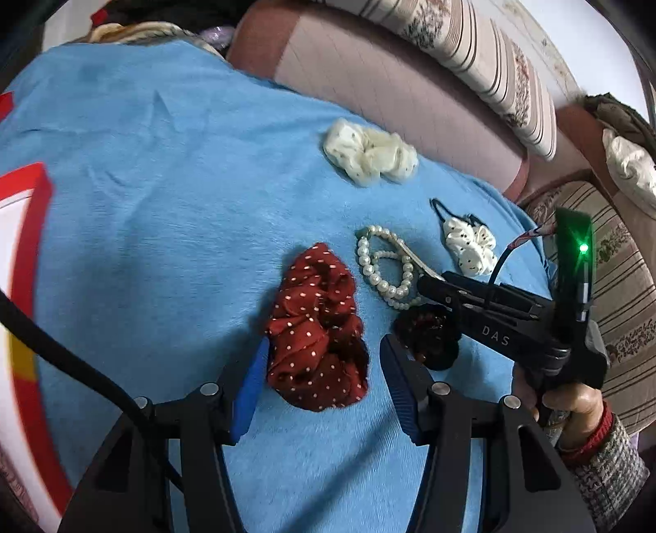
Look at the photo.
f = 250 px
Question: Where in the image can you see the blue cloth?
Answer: <163, 184>

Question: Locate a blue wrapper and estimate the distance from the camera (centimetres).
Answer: I don't see a blue wrapper.

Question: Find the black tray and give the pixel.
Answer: I don't see a black tray.

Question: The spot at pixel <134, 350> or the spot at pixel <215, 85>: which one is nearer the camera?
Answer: the spot at pixel <134, 350>

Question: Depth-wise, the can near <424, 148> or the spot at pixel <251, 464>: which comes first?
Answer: No can in view, so I can't say.

